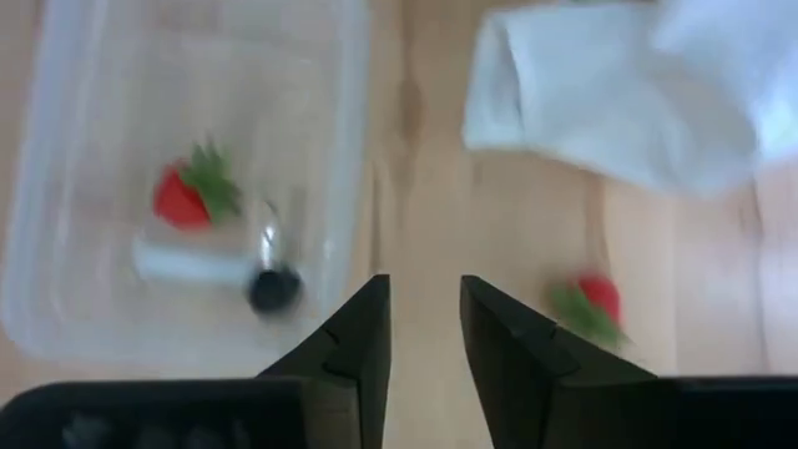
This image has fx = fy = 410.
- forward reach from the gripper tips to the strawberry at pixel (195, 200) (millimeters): 84
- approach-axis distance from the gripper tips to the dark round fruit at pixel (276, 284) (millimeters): 75
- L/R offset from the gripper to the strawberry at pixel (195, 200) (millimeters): left 105
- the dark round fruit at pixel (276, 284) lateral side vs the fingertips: left
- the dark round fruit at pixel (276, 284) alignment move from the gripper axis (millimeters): left 68 / down 39
